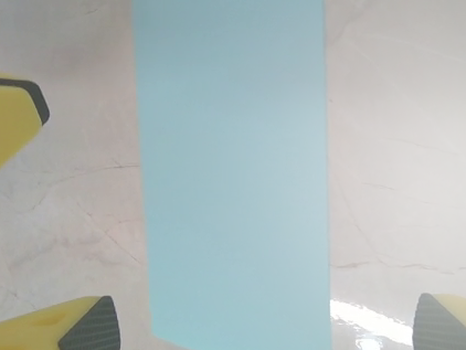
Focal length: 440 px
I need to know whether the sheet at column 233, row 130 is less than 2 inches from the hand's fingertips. nope
